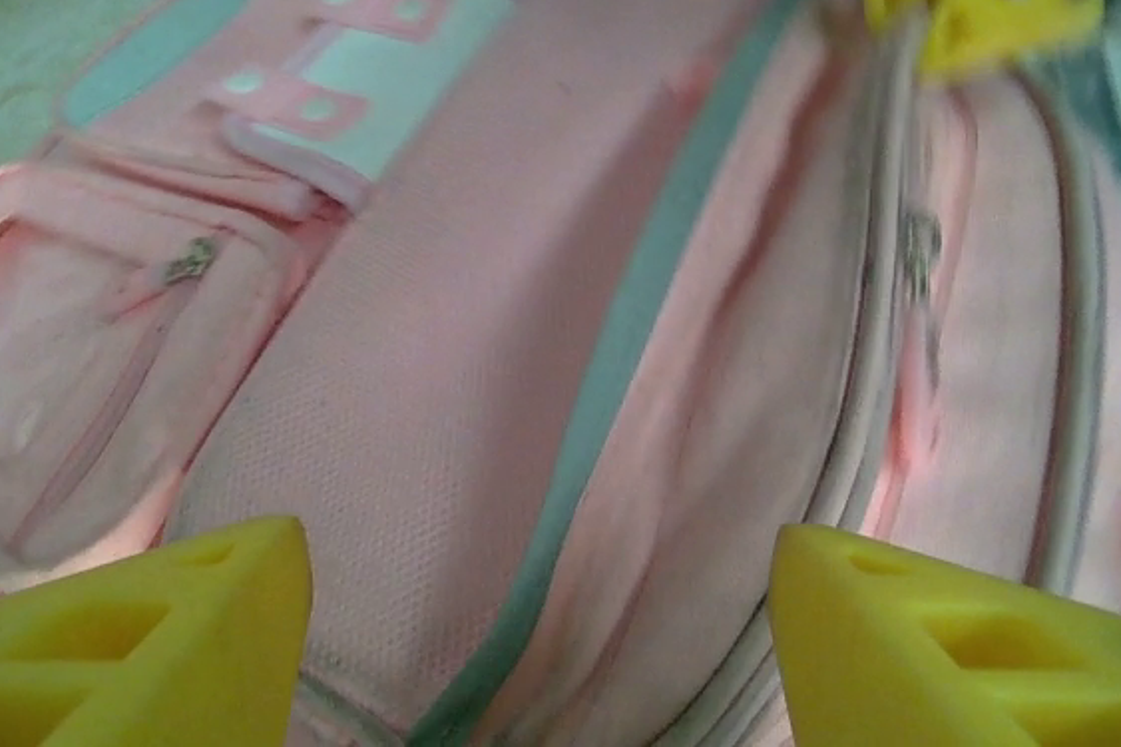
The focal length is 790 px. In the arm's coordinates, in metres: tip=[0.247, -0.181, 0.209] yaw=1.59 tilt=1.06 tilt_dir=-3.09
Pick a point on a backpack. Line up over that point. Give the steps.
Backpack: pixel (468, 389)
Spot straight below the gripper: (555, 643)
Gap right in the image ≈ -0.021 m
Gap up in the image ≈ 0.058 m
Image right, in the arm's axes = (cos(yaw), sin(yaw)) = (cos(1.59), sin(1.59)) = (-0.019, 1.000)
Image up, in the arm's axes = (-sin(yaw), cos(yaw)) = (-1.000, -0.019)
Move = gap right × image right + gap up × image up = -0.021 × (-0.019, 1.000) + 0.058 × (-1.000, -0.019) = (-0.058, -0.022) m
New position = tip + move = (0.247, -0.181) + (-0.058, -0.022) = (0.189, -0.203) m
Distance to move = √((-0.058)² + (-0.022)²) = 0.062 m
Lined up to begin with (within 0.02 m)? 0.062 ≥ 0.02, so no
